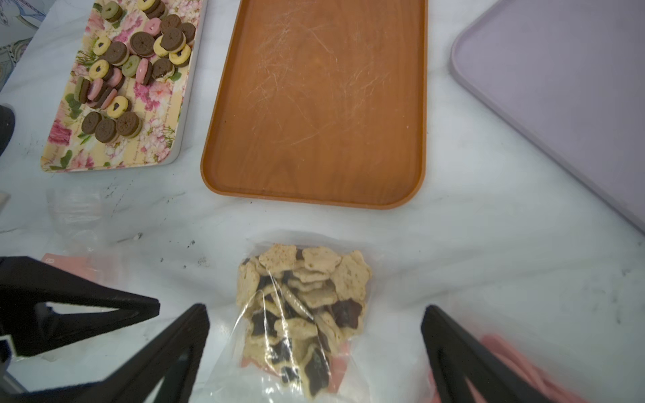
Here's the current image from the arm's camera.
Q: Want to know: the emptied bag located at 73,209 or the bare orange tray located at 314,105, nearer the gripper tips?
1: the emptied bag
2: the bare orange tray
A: 2: the bare orange tray
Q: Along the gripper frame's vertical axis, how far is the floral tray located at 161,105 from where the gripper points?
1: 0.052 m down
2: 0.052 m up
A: 2: 0.052 m up
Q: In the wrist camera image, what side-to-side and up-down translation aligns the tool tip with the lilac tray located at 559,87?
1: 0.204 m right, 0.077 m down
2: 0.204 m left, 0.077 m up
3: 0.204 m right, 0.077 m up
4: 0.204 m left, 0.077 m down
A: 3: 0.204 m right, 0.077 m up
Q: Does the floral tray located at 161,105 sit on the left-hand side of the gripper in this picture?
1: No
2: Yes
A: 2: Yes
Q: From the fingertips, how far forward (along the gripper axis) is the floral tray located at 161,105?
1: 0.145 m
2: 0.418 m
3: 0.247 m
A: 3: 0.247 m
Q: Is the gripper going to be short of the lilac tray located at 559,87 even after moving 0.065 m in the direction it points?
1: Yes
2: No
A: 1: Yes
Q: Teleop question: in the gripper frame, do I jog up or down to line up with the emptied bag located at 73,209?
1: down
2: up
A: 1: down
